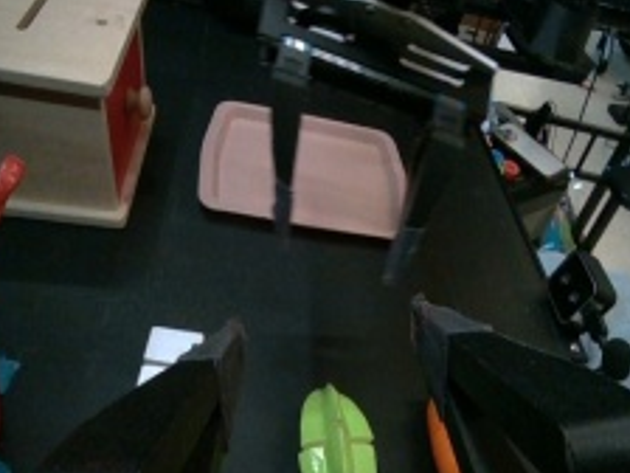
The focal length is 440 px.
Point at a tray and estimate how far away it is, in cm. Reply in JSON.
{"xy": [350, 178], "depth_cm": 48.7}
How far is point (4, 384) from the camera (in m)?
0.295
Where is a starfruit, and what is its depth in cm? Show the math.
Pixel: (336, 457)
Edges: (299, 454), (375, 454)
Size in pixels = 375 - 299 = 76 px
Actual size ~ 4.8 cm
Depth = focal length * actual size / size in pixels = 440 * 4.8 / 76 = 27.8 cm
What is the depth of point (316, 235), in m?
0.431
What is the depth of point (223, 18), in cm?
64.3
